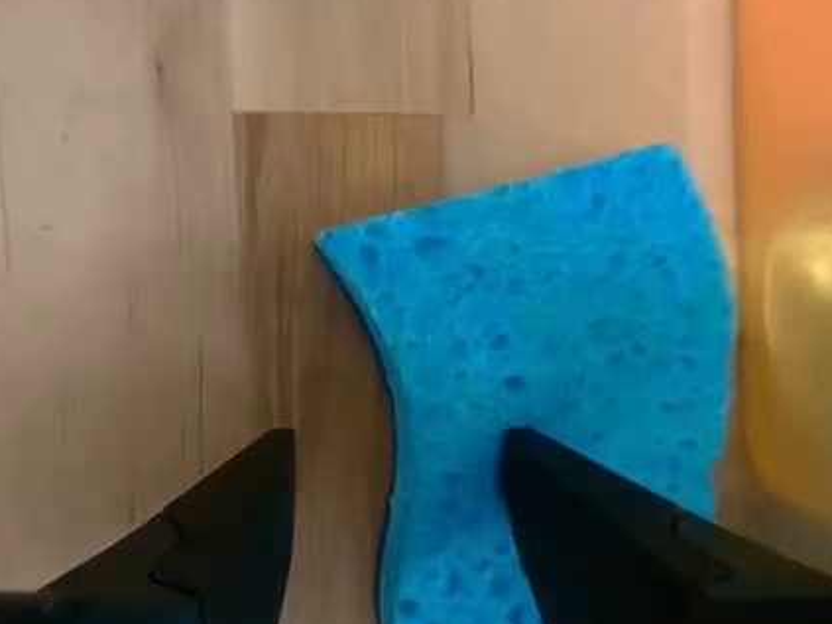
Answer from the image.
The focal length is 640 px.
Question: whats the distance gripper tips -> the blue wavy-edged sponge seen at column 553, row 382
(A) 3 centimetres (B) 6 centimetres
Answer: A

